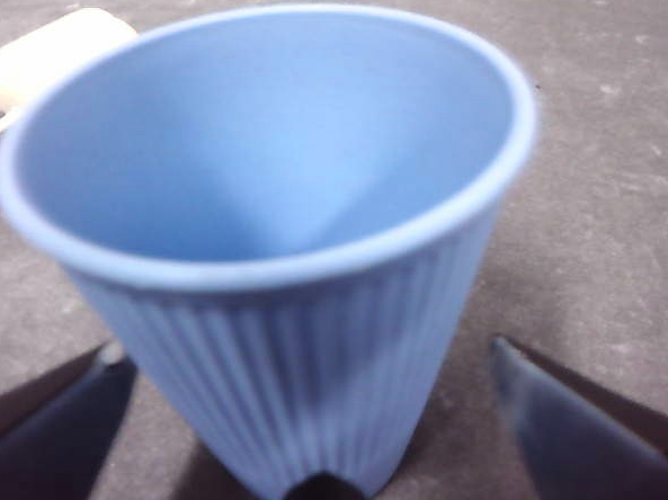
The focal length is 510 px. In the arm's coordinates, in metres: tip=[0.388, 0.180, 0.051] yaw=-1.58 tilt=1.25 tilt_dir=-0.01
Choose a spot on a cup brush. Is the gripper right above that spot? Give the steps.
Cup brush: pixel (43, 51)
Where the gripper would land: (314, 421)
Error right in the picture ≈ -0.142 m
Error up in the picture ≈ 0.180 m
Picture right, in the arm's axes = (cos(yaw), sin(yaw)) = (cos(-1.58), sin(-1.58)) = (-0.009, -1.000)
Picture up, in the arm's axes = (-sin(yaw), cos(yaw)) = (1.000, -0.009)
Move = error right × picture right + error up × picture up = -0.142 × (-0.009, -1.000) + 0.180 × (1.000, -0.009) = (0.181, 0.140) m
New position = tip + move = (0.388, 0.180) + (0.181, 0.140) = (0.569, 0.320) m
Length of the move = √(0.181² + 0.140²) = 0.229 m
Lined up (within 0.02 m)? 0.229 ≥ 0.02, so no
